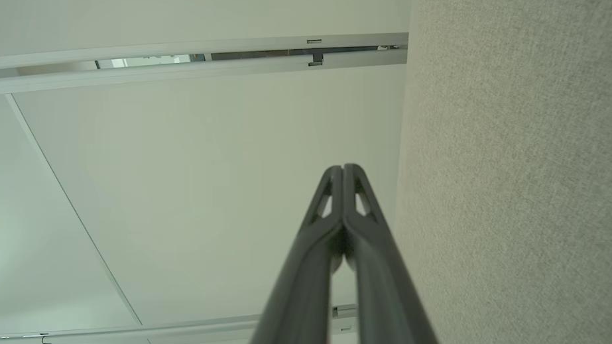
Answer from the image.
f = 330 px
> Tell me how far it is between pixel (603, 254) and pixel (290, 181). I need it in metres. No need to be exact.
0.87
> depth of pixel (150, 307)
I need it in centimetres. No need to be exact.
130
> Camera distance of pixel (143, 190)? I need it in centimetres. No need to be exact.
102
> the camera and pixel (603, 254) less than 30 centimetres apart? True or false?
true
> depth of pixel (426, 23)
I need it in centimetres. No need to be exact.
34
